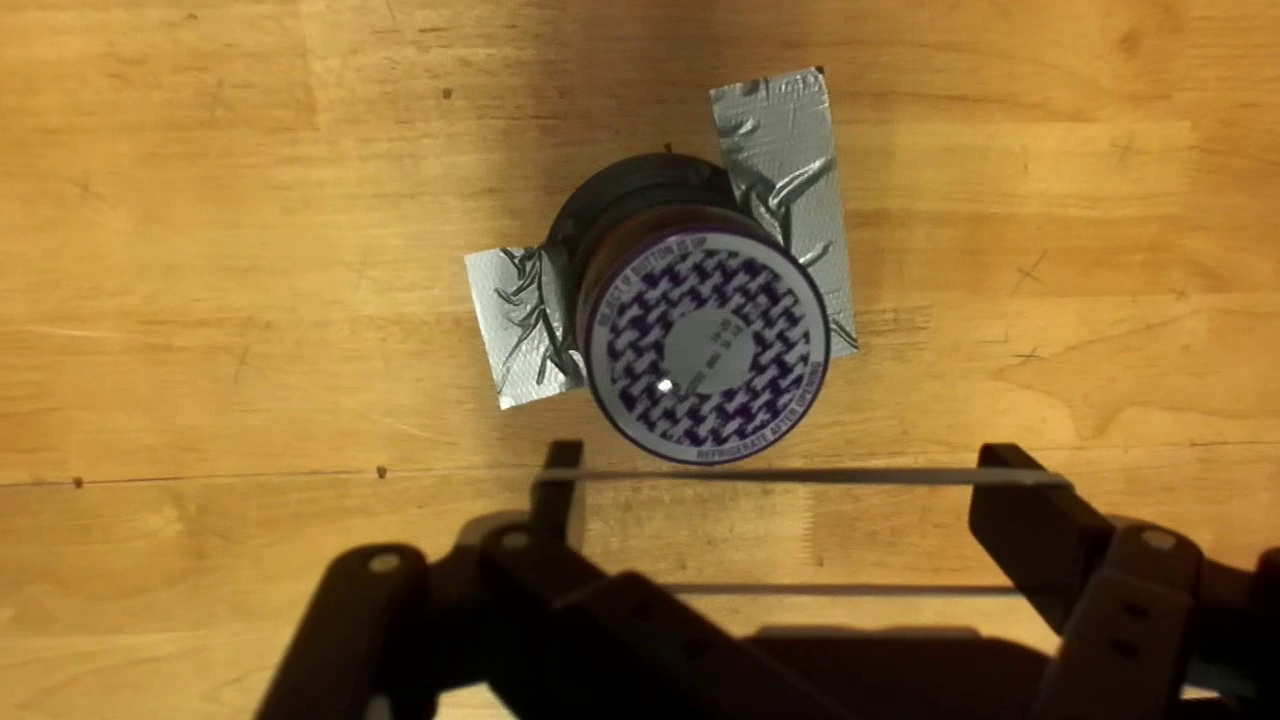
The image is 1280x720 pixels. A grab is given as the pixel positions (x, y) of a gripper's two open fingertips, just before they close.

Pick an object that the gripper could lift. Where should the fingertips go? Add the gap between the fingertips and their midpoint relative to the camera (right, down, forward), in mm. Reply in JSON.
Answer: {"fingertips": [[571, 401], [822, 251]], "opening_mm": 86, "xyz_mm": [15, -11, 217]}

